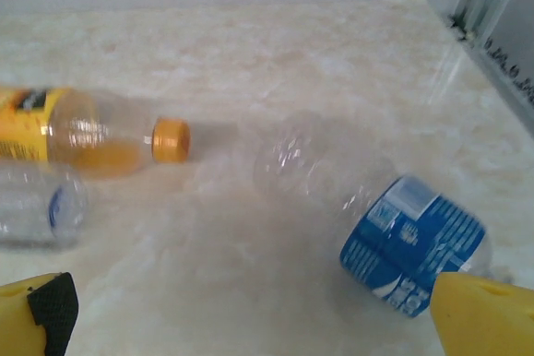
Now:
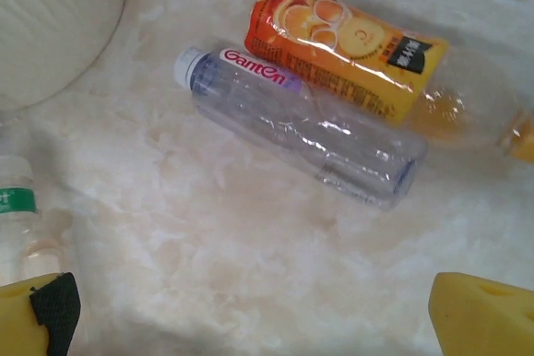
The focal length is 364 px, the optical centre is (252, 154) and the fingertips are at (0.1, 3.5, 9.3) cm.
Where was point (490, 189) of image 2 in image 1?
[168, 202]
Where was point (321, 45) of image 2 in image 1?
out of view
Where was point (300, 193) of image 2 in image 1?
out of view
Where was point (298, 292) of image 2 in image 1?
out of view
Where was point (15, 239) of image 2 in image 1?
out of view
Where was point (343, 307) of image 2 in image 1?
out of view
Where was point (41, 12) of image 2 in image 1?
out of view
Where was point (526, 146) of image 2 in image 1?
[156, 147]
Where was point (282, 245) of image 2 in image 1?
out of view
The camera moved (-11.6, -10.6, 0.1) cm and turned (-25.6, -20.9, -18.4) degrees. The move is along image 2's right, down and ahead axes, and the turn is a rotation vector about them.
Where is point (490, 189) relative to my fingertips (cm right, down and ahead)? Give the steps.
Match in image 1: (168, 202)
Lens distortion: small
Without the rotation = (168, 202) rotated by (25.6, 20.9, 18.4) degrees = (318, 28)
Shift in x = 318 - 490 = -172 px
Pixels from centre = 318 - 252 = 66 px
Depth = (focal length * move right - pixels from centre * move ahead) / shift = (364 * (-11.6) - 66 * 0.1) / (-172) = (-4222.4 - 6.6) / (-172) = -4229 / (-172) = 24.6 cm
Right of the camera ~ 16.3 cm
Down from the camera ~ 2.4 cm
Offset = (right, down, depth) - fingertips = (16.3, 2.4, 24.6) - (0.1, 3.5, 9.3) = (16.2, -1.1, 15.3) cm
Is that point where the fingertips would close? no
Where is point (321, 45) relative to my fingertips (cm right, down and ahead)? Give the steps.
Match in image 1: out of view, so can't triangulate
Depth ~ 23.2 cm
Right of the camera = (x - centre x) * depth / focal length = (321 - 252) * 23.2 / 364 = 4.4 cm
Down from the camera = (y - centre y) * depth / focal length = (45 - 154) * 23.2 / 364 = -6.9 cm
Offset = (right, down, depth) - fingertips = (4.4, -6.9, 23.2) - (0.1, 3.5, 9.3) = (4.3, -10.4, 13.9) cm
Is that point where the fingertips would close? no
